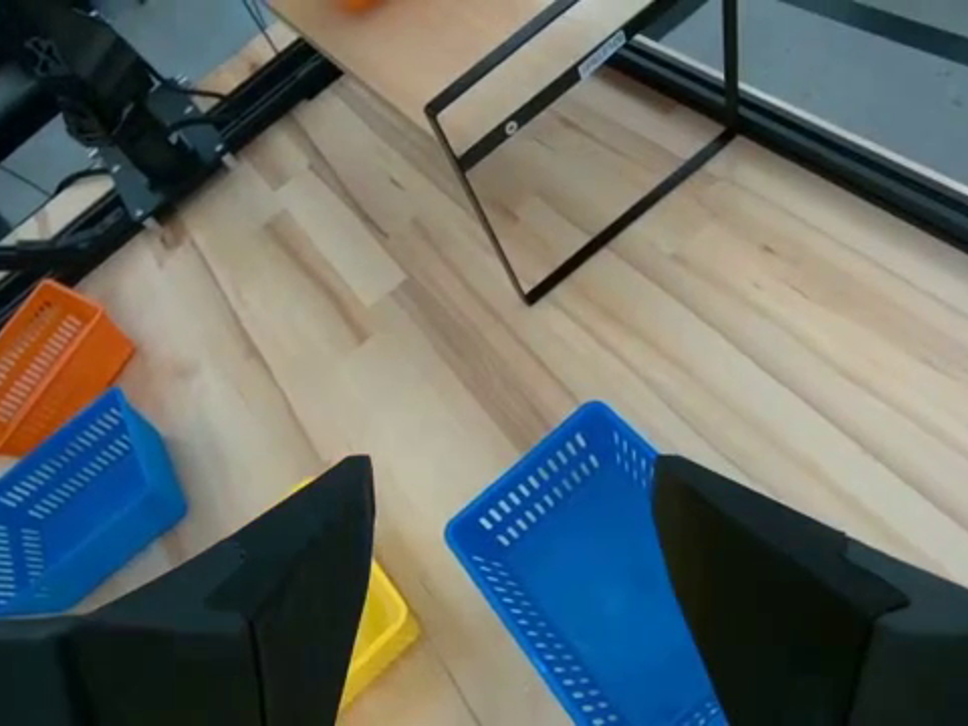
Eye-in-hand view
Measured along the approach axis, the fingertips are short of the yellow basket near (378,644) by 175 mm.
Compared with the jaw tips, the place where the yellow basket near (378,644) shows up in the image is lower.
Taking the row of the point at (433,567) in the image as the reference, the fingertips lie above it.
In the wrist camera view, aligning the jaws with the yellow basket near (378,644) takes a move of 54 mm to the left and 202 mm down.
